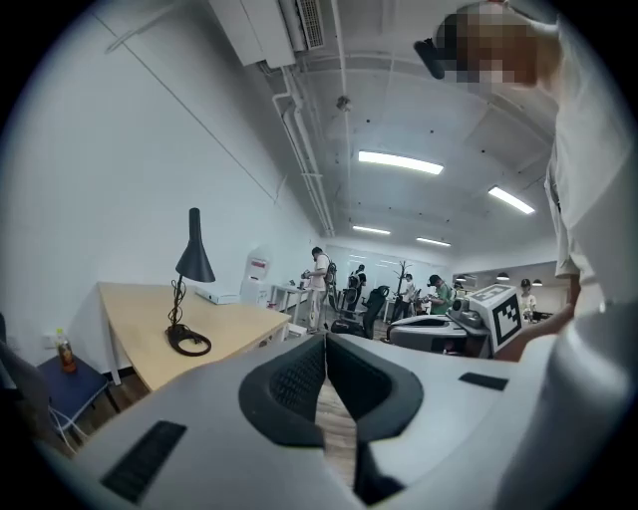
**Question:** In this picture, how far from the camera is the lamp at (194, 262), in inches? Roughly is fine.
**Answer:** 16 inches.

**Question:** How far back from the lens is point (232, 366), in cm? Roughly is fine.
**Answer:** 6 centimeters.

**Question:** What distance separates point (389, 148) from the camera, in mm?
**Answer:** 2411 millimeters.

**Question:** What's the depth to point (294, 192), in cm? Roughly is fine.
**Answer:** 303 centimeters.

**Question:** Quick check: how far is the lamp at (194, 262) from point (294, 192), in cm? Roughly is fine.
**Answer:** 297 centimeters.

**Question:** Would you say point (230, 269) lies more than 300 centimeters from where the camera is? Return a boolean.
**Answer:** False

